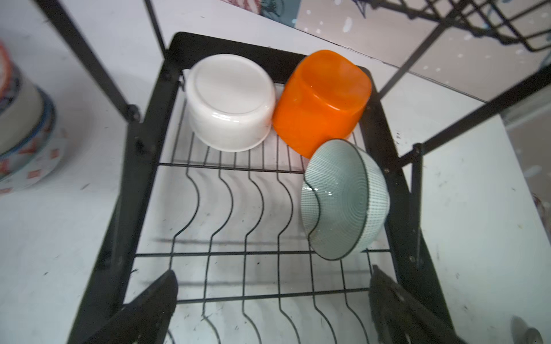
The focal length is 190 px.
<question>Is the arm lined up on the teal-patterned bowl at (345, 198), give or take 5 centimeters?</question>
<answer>nope</answer>
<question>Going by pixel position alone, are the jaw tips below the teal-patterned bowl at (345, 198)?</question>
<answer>Yep.</answer>
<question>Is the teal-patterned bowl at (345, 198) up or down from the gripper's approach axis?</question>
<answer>It's down in the gripper's frame.</answer>
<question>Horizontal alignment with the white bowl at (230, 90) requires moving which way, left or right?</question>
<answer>I'm going with left.</answer>
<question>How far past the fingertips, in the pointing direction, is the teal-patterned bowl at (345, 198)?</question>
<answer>Around 107 millimeters to go.</answer>
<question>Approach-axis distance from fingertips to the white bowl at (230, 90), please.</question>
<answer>Around 168 millimeters to go.</answer>
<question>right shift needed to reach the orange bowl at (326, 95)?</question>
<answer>yep</answer>
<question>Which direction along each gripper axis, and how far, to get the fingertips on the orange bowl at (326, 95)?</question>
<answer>It's 57 millimeters to the right, 61 millimeters up and 154 millimeters forward in the gripper's frame.</answer>
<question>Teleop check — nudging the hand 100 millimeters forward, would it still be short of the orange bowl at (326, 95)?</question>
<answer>yep</answer>
